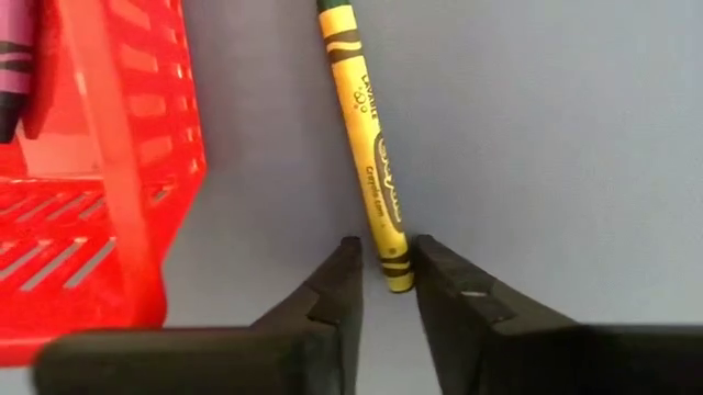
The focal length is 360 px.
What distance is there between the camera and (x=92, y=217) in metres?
0.082

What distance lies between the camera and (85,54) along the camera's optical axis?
0.146 ft

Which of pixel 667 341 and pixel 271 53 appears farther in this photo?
pixel 271 53

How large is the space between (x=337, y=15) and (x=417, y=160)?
40mm

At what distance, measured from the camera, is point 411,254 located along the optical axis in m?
0.102

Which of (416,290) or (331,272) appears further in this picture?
(416,290)

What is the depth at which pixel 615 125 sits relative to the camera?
0.304ft

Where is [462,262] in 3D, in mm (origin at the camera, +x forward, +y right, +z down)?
(85, 27, 16)

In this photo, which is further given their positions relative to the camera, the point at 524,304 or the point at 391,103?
the point at 391,103

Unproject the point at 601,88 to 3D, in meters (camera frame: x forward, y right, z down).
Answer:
(0.090, 0.064, -0.028)

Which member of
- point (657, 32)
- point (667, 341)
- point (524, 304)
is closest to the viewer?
point (667, 341)

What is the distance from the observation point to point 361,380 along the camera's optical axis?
111mm

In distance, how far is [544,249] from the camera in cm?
10.2

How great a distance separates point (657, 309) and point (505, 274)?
5.1cm

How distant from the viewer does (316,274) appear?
7.7 cm

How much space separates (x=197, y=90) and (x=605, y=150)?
107 millimetres

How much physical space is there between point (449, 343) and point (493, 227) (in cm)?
3.7

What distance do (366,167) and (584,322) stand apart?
3.27 inches

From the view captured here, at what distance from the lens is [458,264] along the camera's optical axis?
0.083 metres

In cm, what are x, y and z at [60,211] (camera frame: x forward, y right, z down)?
(8.5, -6.9, 0.3)

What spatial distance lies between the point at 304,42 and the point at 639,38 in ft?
0.269

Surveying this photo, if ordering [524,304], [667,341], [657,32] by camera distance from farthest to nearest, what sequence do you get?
[657,32]
[524,304]
[667,341]

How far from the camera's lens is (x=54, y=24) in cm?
8.8
